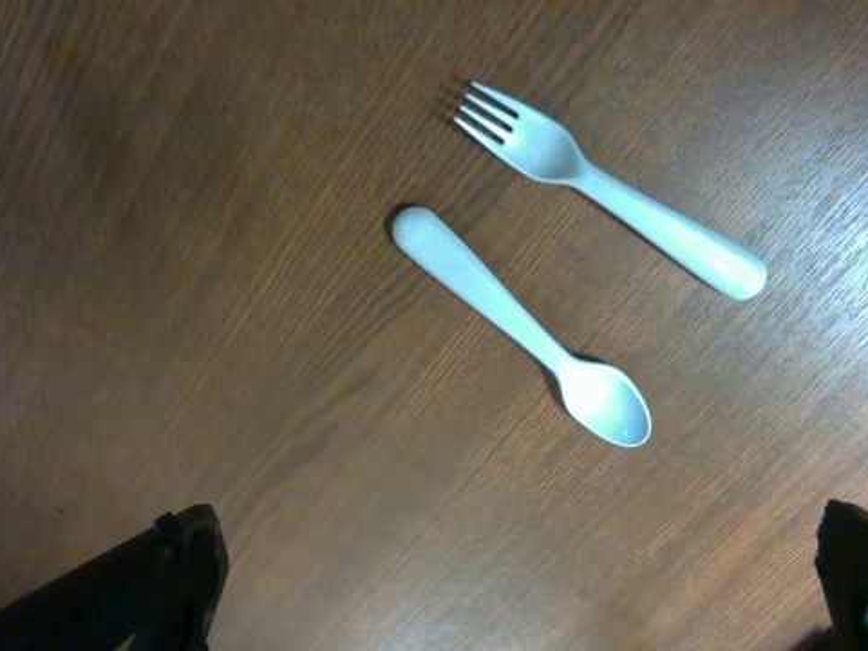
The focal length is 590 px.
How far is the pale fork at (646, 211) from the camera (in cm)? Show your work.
True span ≈ 15.9 cm
Endpoints: (463, 101), (764, 282)
Apparent span = √((764 − 463)² + (282 − 101)²) = 351 px
Distance = focal length × true span / apparent span = 590 × 15.9 / 351 = 26.7 cm
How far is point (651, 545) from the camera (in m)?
0.334
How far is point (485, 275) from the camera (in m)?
0.271
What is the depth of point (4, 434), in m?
0.302
